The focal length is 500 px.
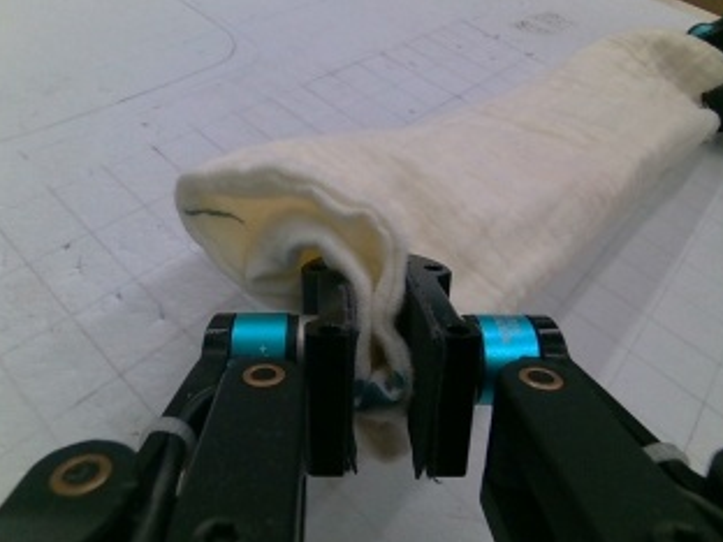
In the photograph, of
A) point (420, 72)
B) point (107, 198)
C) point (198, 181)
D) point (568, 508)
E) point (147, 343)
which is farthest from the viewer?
point (420, 72)

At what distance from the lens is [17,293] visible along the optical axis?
131 millimetres

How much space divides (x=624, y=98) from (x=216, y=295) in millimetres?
223

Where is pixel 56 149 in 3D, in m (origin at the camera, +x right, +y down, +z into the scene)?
(-0.109, -0.043, 0.170)

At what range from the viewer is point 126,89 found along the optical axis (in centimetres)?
20.1

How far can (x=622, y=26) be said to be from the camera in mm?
376

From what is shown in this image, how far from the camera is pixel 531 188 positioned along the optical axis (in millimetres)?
188

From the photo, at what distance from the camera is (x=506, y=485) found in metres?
0.072

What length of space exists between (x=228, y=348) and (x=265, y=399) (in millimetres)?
21

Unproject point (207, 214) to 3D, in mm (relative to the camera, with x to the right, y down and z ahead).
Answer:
(-37, -13, 116)

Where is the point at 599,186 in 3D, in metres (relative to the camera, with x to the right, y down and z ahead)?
(0.091, -0.033, 0.202)

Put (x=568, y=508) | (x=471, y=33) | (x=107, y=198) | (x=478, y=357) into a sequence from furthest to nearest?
(x=471, y=33) > (x=107, y=198) > (x=478, y=357) > (x=568, y=508)

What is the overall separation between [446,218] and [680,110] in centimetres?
17.4

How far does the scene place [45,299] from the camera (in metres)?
0.131

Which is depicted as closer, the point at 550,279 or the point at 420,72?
the point at 550,279

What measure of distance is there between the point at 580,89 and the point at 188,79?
0.613 ft

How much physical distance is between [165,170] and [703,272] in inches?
8.17

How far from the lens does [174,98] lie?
0.204 m

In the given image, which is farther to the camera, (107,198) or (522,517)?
(107,198)

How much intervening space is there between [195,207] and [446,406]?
2.89 inches

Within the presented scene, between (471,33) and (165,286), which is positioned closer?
(165,286)

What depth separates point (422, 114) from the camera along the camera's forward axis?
0.778 feet

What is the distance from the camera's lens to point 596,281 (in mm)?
187
